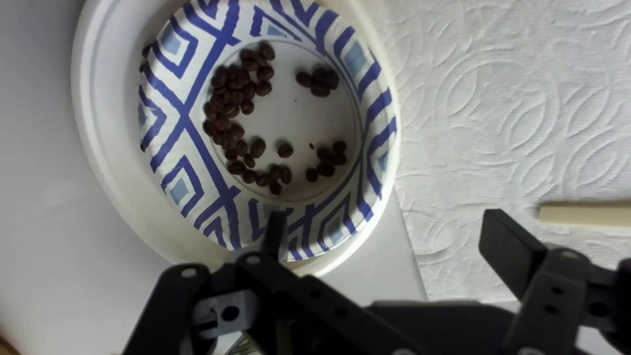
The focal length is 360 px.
<question>If I'm looking through this camera, how far away is the spot at (34,339), in mm?</question>
<answer>412mm</answer>
<question>i need the depth for the bowl at (291,118)
Give it in mm.</question>
<answer>224mm</answer>
<question>Tell me: the spot at (208,299) or the plate at (106,138), which is nearer the camera?</question>
<answer>the spot at (208,299)</answer>
<question>Nearer to camera: the spot at (417,339), or the spot at (183,22)?</question>
<answer>the spot at (417,339)</answer>
